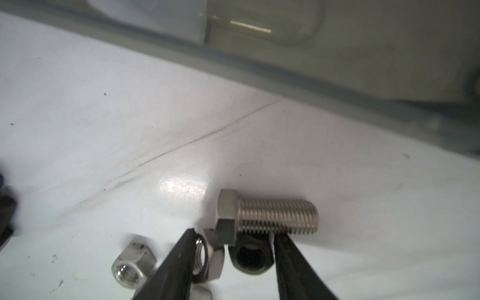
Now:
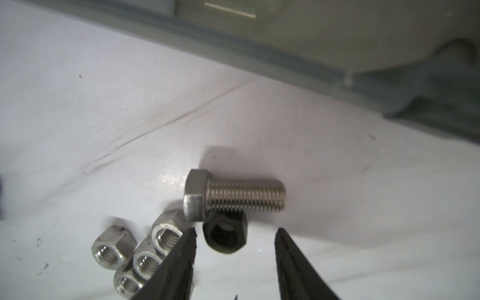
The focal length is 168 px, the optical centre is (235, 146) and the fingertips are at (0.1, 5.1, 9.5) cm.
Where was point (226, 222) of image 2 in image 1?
[253, 243]
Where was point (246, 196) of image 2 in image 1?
[278, 218]
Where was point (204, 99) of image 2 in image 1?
[232, 117]
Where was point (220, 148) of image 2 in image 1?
[247, 166]
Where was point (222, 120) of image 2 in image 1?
[250, 138]
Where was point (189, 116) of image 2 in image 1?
[216, 134]
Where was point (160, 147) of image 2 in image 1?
[184, 164]
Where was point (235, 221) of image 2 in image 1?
[262, 241]
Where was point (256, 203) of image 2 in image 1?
[288, 225]
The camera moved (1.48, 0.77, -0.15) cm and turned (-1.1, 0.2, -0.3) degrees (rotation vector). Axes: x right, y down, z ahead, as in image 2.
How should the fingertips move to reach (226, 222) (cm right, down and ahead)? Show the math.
Same point in image 1: (253, 243)
Lens distortion: small
With the camera's turn undone = (253, 243) rotated by (1.1, -0.2, 0.3) degrees = (252, 239)
Parallax in x = 252 - 226 = 26 px
Pixels from centre = 252 - 235 = 17 px
Depth = (focal length * move right - pixels from centre * move ahead) / parallax = (168 * 1.48 - 17 * (-0.15)) / 26 = (248.64 - (-2.55)) / 26 = 251.19 / 26 = 9.7 cm
Right of the camera ~ -0.5 cm
Down from the camera ~ 4.1 cm
From the fingertips = (right, down, depth) - fingertips = (-0.5, 4.1, 9.7) - (0.1, 5.1, 9.5) = (-0.6, -1.0, 0.2) cm
Would closing now pinch that exact spot? maybe
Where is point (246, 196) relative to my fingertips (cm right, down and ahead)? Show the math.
Same point in image 1: (278, 218)
Lens distortion: small
With the camera's turn undone = (278, 218) rotated by (1.1, -0.2, 0.3) degrees = (277, 214)
Parallax in x = 277 - 246 = 31 px
Pixels from centre = 277 - 235 = 42 px
Depth = (focal length * move right - pixels from centre * move ahead) / parallax = (168 * 1.48 - 42 * (-0.15)) / 31 = (248.64 - (-6.3)) / 31 = 254.94 / 31 = 8.2 cm
Right of the camera ~ 0.5 cm
Down from the camera ~ 2.3 cm
From the fingertips = (right, down, depth) - fingertips = (0.5, 2.3, 8.2) - (0.1, 5.1, 9.5) = (0.4, -2.8, -1.3) cm
Would closing now pinch that exact spot? no
